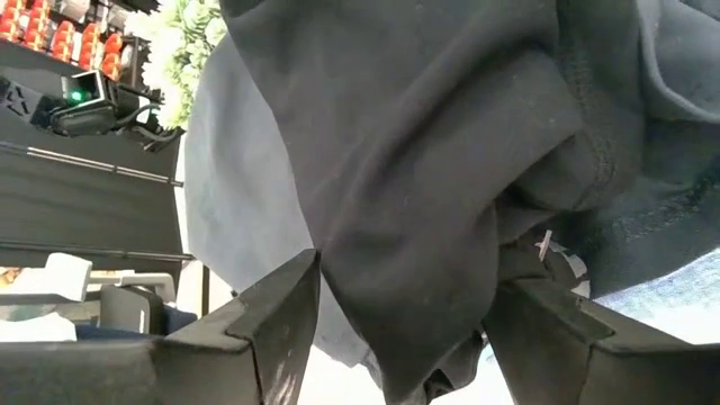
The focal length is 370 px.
Distance between end-effector fingertips and the cloth seen at column 393, row 294 (millimeters)? Just the number.
17
